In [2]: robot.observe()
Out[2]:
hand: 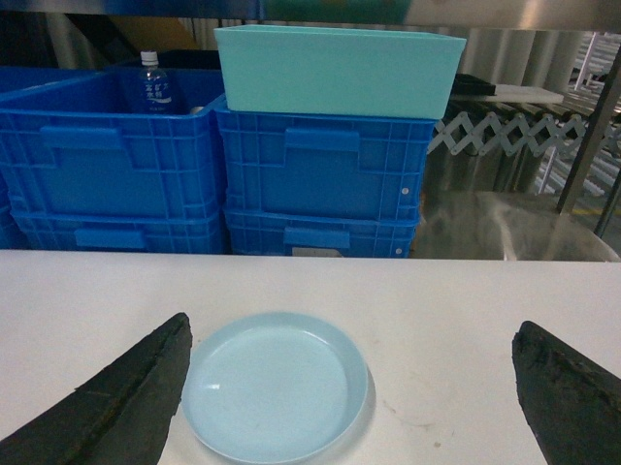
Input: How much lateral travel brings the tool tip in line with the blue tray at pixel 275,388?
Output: 2.1 inches to the left
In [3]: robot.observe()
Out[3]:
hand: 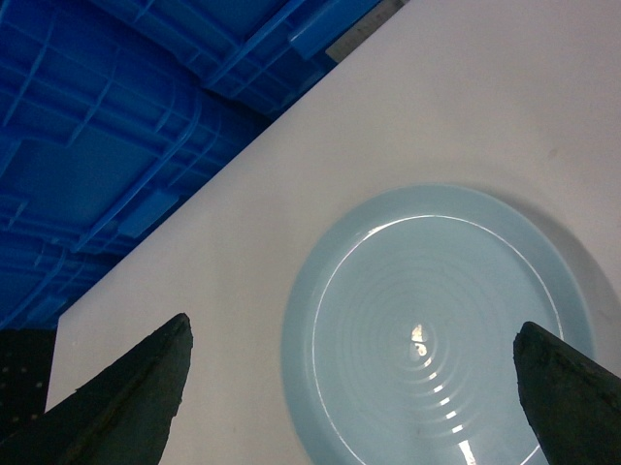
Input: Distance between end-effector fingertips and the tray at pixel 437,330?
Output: 5.5 inches
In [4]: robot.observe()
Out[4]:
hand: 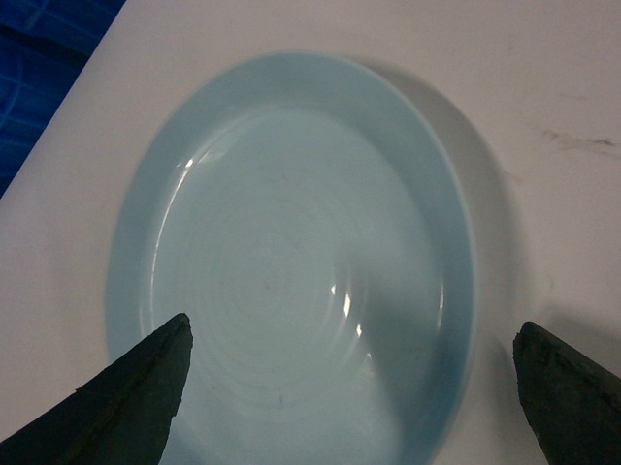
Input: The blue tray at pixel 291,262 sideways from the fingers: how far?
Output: 0.8 inches to the left
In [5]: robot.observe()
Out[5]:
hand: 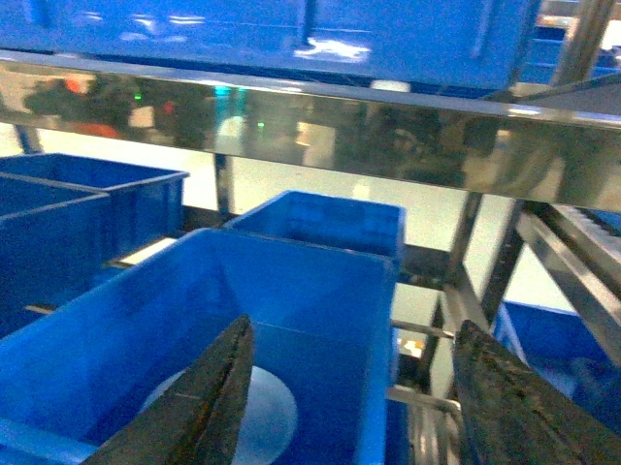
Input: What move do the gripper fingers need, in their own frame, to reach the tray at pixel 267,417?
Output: 3.0 inches to the left; 14.5 inches down; 9.3 inches forward
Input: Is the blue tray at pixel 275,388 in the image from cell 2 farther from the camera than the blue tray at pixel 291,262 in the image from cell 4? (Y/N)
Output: Y
